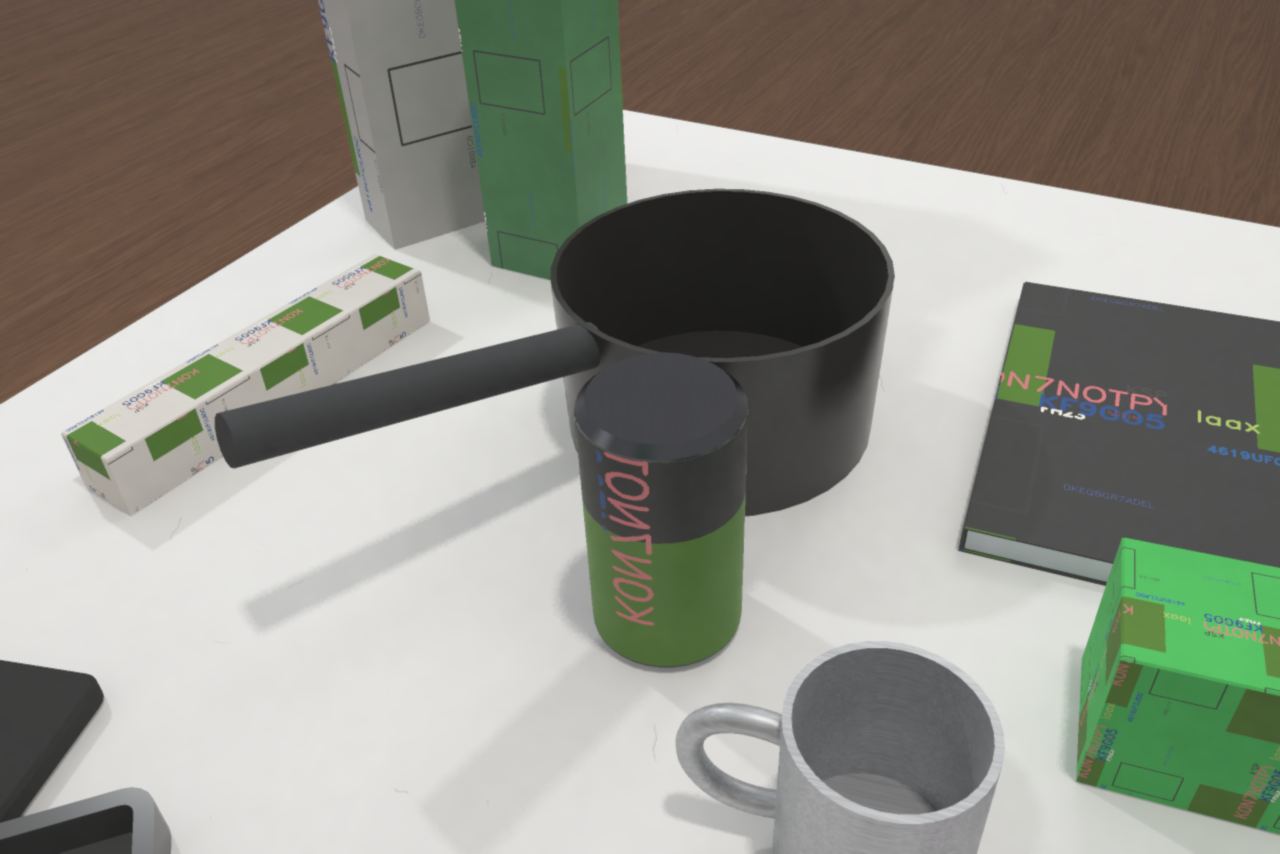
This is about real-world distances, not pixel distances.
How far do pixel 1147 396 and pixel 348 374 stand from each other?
17.61 inches

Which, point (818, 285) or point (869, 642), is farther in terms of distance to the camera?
point (818, 285)

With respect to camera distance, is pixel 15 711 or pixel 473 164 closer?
pixel 15 711

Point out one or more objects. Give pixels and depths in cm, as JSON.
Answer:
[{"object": "can", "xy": [664, 505], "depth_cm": 39.6}, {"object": "mug", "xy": [867, 752], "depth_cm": 40.1}]

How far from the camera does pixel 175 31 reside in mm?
3130

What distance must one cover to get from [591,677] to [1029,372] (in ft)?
0.991

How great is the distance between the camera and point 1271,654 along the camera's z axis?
36.2cm

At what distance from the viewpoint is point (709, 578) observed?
426 millimetres

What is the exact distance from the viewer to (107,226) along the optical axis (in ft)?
7.096

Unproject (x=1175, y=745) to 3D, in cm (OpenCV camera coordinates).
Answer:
(18.8, 11.2, 37.8)

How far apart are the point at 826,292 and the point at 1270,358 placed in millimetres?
245

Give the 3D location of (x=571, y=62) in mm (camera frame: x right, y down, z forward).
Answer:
(-39, -210, 619)

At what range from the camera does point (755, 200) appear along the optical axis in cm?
59.9

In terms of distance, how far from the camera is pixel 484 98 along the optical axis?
2.149 ft

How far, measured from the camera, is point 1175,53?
2694 millimetres

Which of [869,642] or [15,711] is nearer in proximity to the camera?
[869,642]

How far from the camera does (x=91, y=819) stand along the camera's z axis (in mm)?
392

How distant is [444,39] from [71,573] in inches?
15.66
